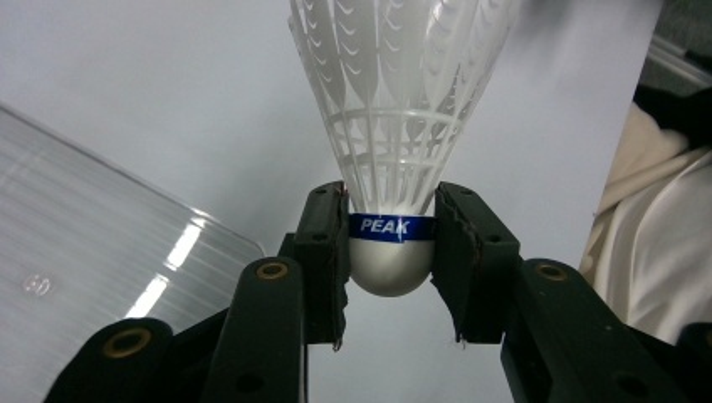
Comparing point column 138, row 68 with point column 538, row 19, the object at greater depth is point column 538, row 19.
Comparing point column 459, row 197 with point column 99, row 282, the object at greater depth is point column 99, row 282.
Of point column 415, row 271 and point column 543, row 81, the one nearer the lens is point column 415, row 271.
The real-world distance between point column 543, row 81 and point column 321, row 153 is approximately 8 in.
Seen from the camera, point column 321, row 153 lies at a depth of 11 in.
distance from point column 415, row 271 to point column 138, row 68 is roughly 11 in
